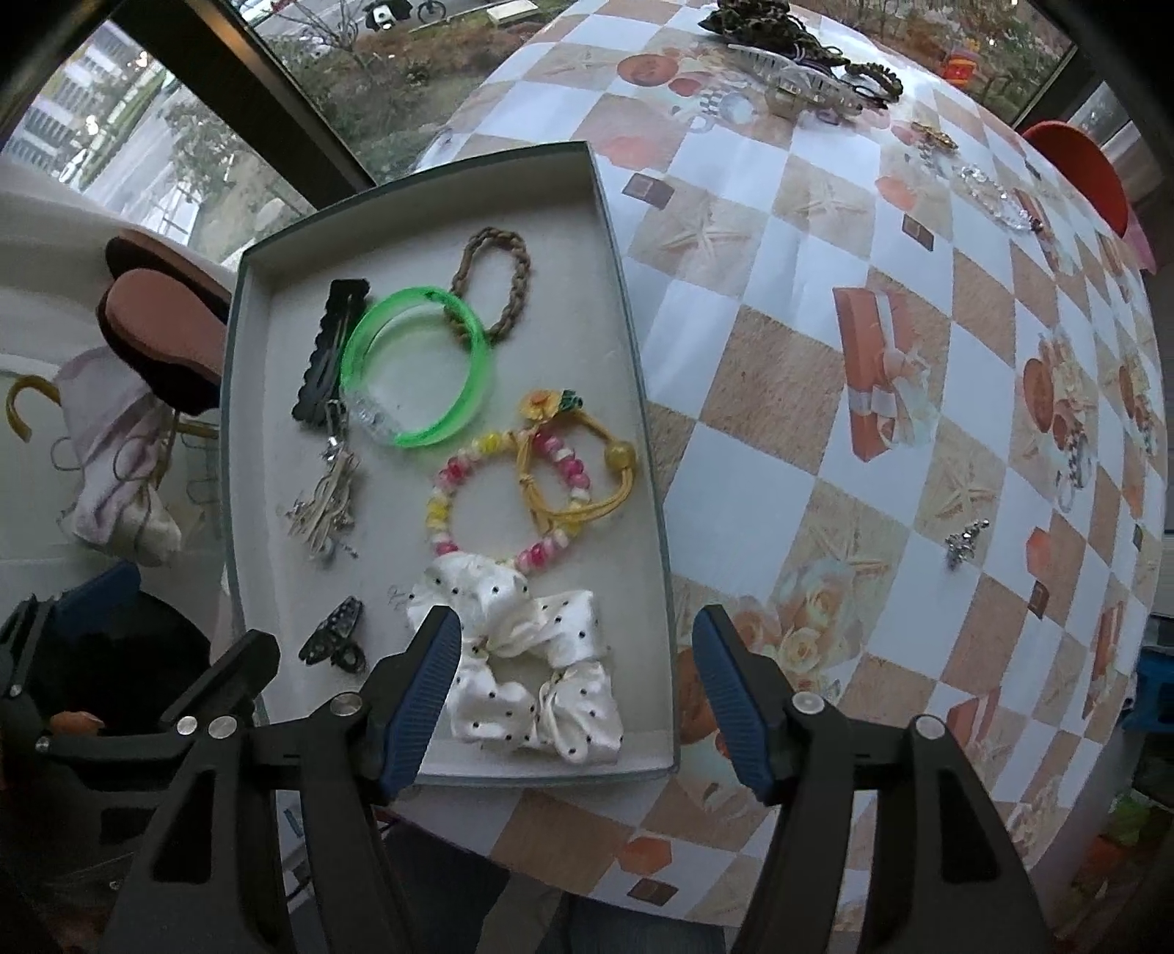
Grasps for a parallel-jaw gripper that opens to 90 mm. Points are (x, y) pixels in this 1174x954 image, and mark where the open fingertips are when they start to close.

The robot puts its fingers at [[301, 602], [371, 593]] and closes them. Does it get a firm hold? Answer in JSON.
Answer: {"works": false, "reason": "misses"}

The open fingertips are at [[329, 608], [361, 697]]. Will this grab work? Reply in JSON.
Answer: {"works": false, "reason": "slips"}

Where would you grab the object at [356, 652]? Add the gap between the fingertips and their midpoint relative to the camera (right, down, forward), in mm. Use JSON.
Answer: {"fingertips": [[309, 627], [375, 640]], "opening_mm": 42, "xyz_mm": [-116, 66, 197]}

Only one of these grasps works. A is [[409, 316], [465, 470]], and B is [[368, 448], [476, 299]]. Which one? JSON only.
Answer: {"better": "B", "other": "finger_hits_object"}

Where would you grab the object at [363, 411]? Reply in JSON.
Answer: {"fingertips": [[365, 446], [475, 296]]}

